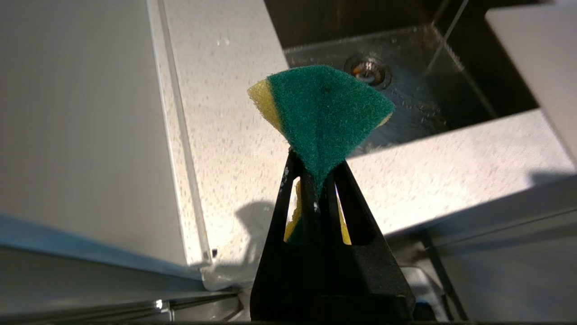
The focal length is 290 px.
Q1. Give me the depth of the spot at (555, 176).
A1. 0.313 metres.

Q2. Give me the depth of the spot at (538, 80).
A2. 0.354 metres.

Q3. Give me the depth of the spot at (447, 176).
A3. 0.304 metres.

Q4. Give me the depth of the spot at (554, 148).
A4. 0.327 metres.

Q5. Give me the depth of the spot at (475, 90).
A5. 0.627 metres.

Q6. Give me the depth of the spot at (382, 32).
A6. 0.634 metres.

